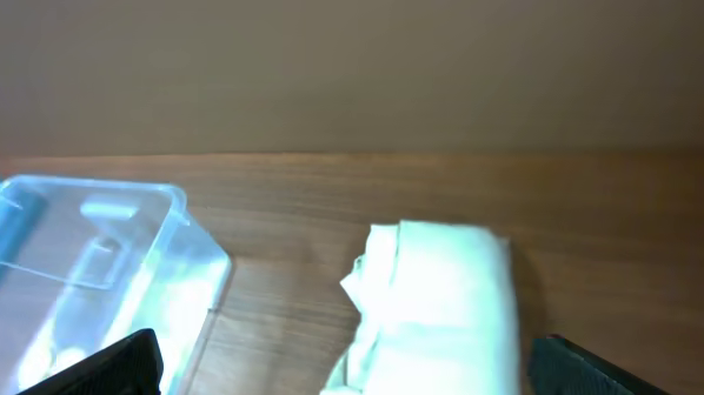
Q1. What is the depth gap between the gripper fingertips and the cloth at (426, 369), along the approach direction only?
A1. 14.7 cm

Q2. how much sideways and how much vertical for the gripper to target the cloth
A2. Right by 5.5 cm / down by 16.6 cm

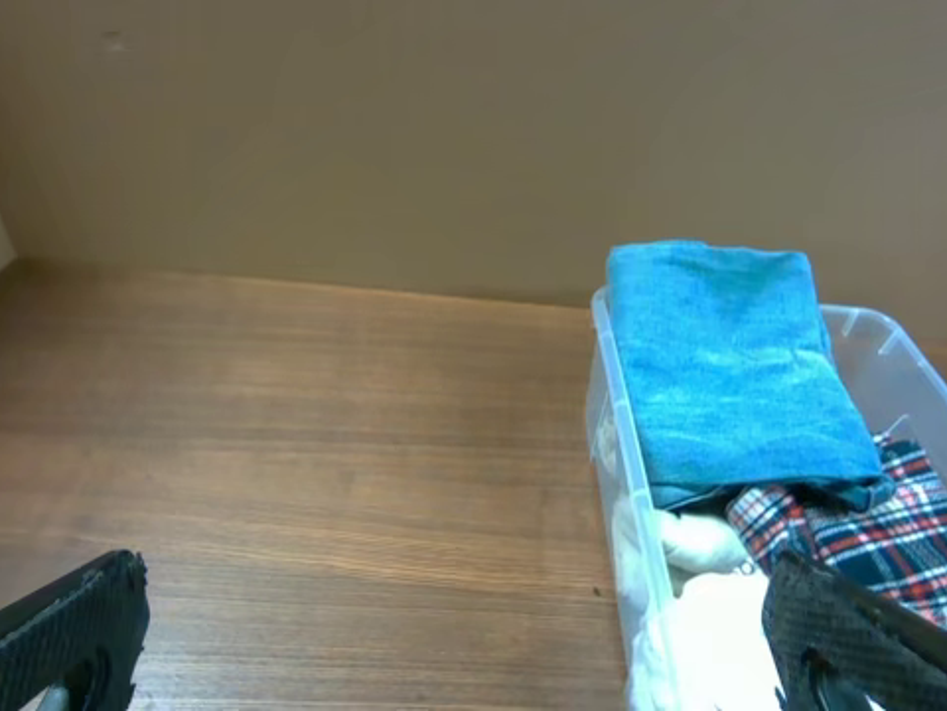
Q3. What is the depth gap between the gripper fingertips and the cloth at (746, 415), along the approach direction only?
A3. 32.5 cm

